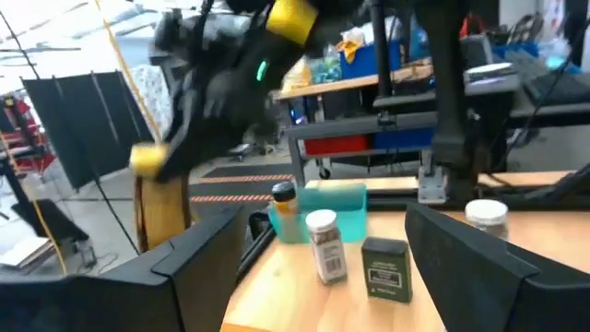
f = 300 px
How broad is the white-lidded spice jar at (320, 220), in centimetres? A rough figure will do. 4
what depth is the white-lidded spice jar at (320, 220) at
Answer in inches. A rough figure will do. 17
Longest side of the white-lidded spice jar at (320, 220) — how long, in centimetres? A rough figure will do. 11
